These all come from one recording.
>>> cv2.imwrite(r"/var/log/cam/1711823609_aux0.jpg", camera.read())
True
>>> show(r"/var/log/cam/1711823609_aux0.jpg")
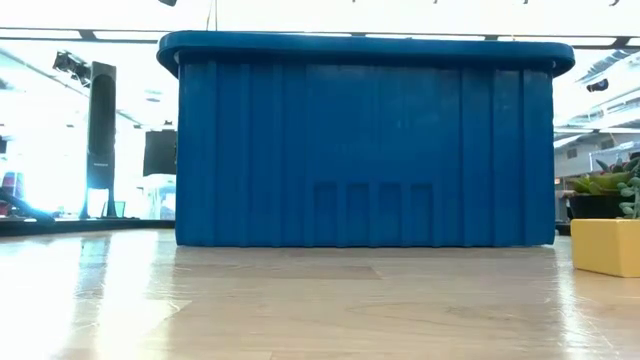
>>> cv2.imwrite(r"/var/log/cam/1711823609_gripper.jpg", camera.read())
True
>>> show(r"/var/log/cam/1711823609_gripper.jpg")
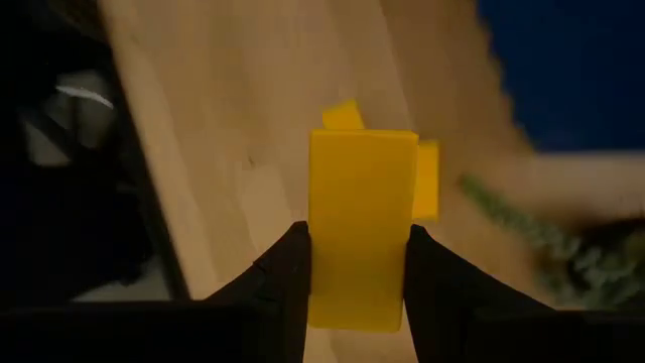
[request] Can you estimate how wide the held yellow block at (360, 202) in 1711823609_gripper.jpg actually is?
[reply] 2.9 cm.
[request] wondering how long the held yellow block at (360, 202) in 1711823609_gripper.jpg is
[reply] 5.9 cm.
